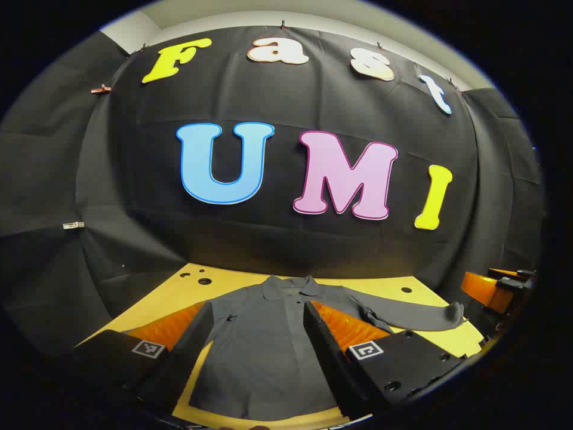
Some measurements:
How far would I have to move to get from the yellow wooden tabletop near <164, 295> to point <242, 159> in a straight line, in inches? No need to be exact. It's about 23 in.
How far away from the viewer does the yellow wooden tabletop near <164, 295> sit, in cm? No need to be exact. 48 cm from the camera.
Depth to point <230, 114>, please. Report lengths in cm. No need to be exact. Around 54 cm.
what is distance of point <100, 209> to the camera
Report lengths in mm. It's roughly 500 mm from the lens.
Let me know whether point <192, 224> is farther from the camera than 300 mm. yes
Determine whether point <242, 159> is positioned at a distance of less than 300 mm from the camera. no
